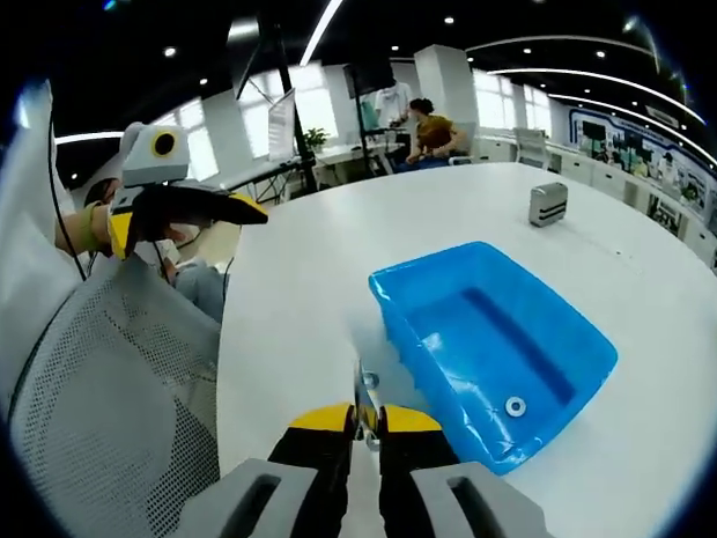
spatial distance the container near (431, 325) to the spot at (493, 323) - 6 centimetres
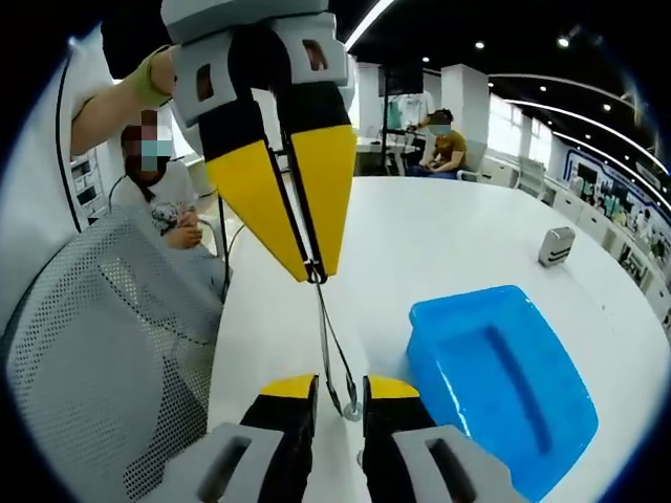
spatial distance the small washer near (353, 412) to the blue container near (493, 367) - 13 centimetres
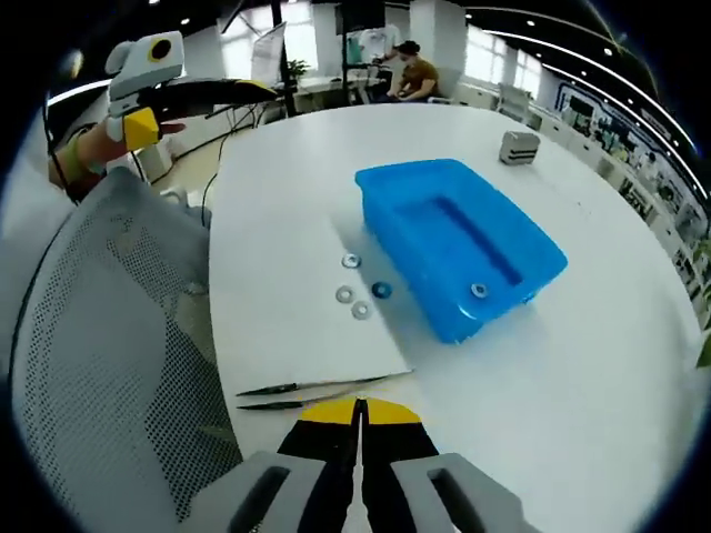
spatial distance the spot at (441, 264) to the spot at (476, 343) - 7 centimetres
